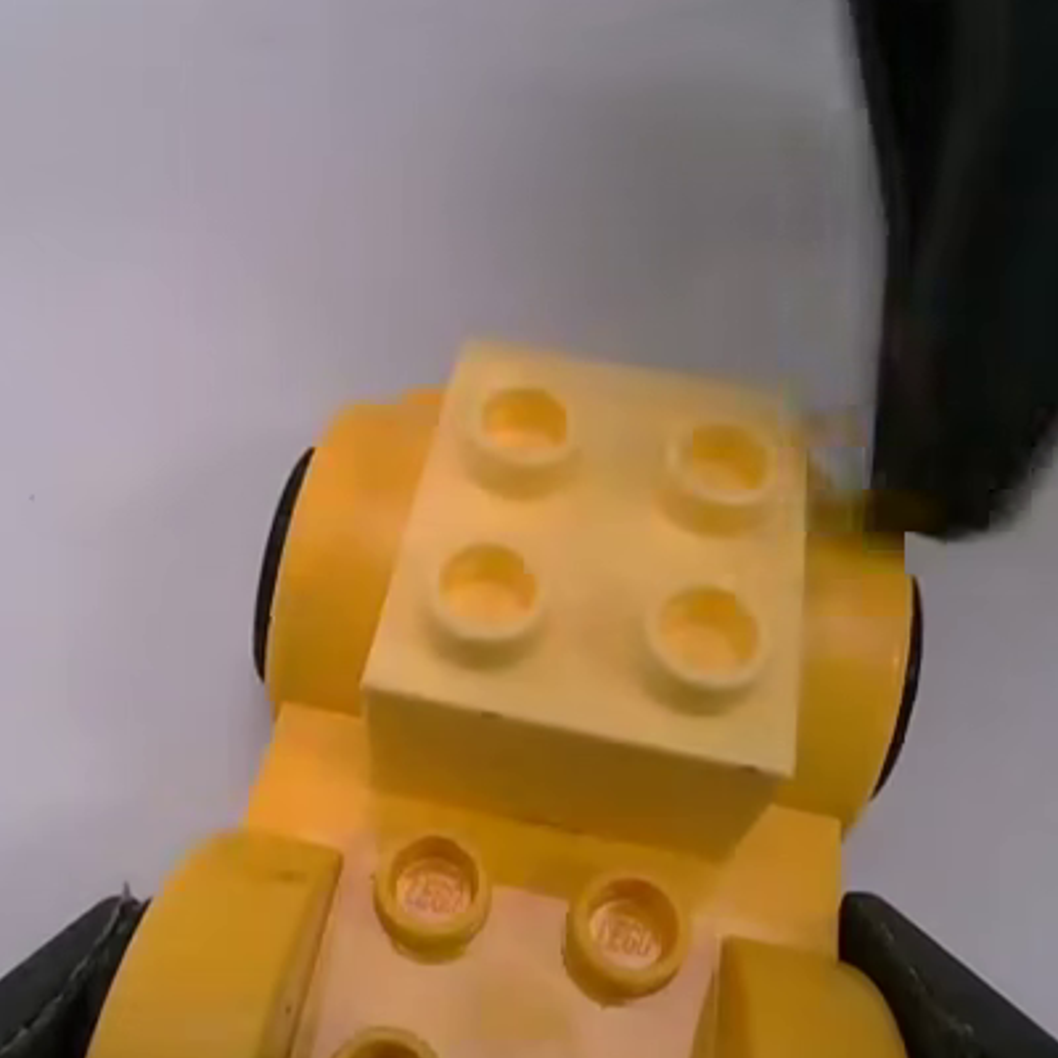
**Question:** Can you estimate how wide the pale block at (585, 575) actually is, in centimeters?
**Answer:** approx. 2.9 centimeters

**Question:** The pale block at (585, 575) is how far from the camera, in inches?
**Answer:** approx. 3.0 inches

